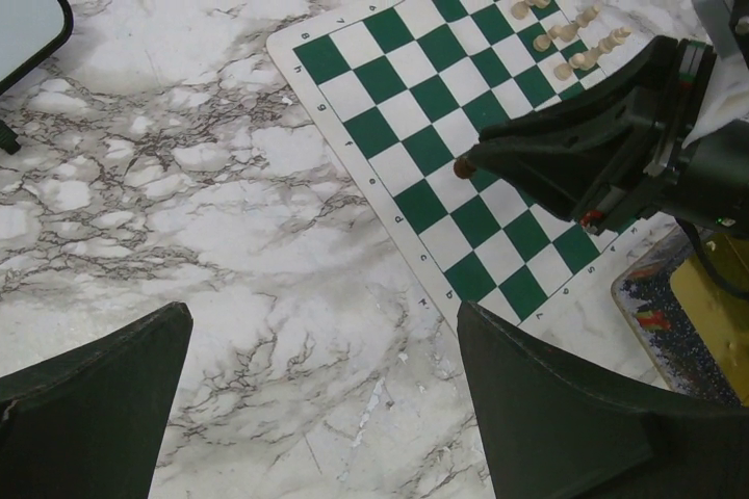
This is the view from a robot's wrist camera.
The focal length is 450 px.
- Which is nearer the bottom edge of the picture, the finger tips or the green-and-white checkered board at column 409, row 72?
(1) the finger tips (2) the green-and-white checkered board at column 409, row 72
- (1)
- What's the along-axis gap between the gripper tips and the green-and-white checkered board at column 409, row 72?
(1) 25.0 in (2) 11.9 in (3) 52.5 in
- (2)
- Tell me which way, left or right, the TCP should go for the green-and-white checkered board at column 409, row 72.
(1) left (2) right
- (2)
